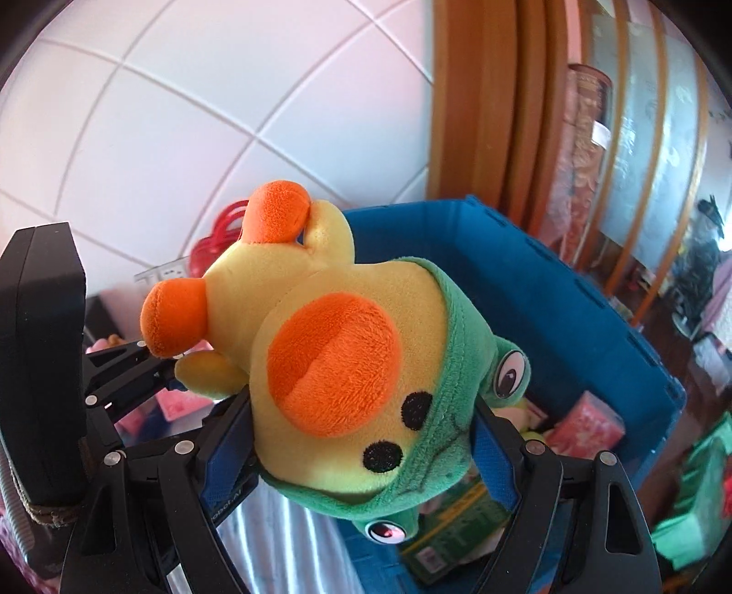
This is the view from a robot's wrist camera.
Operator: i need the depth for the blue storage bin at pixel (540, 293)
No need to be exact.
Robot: Close to 42 centimeters.
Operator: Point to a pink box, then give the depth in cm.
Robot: (590, 425), 27 centimeters
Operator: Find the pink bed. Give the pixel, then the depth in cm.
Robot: This photo doesn't show any pink bed.
